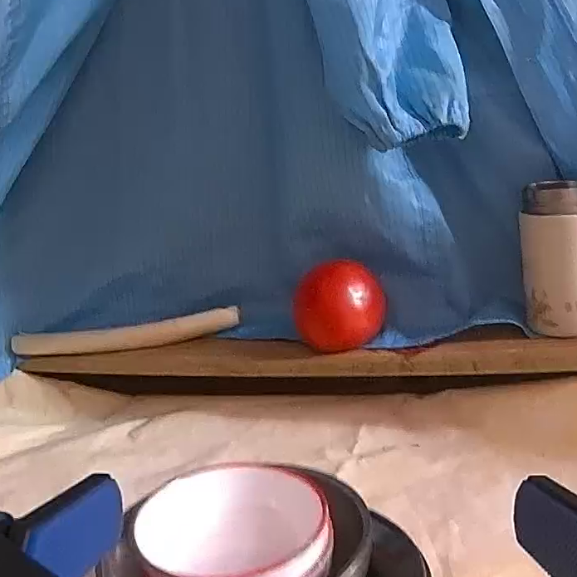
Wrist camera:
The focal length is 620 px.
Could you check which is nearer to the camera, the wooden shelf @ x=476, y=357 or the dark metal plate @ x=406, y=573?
dark metal plate
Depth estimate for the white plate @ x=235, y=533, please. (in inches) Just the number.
10.2
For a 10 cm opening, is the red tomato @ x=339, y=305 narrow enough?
yep
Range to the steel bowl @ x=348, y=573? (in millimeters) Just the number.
231
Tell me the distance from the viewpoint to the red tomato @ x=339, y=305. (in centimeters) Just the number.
45.4
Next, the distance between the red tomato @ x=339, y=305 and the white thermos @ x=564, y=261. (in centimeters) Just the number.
16.7
